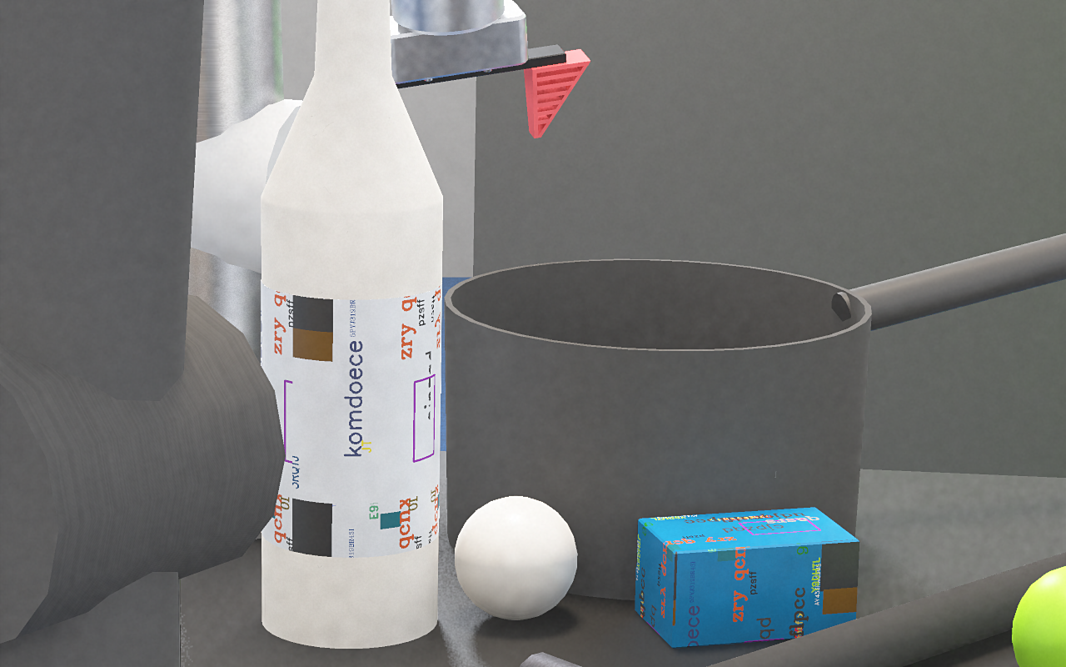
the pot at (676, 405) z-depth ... 4 ft.
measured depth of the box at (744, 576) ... 4 ft.
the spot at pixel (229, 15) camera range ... 4 ft.
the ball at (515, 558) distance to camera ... 4 ft.
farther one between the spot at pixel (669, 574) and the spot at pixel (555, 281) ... The spot at pixel (555, 281).
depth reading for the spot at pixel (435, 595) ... 4 ft.
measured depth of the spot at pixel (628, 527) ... 4 ft.
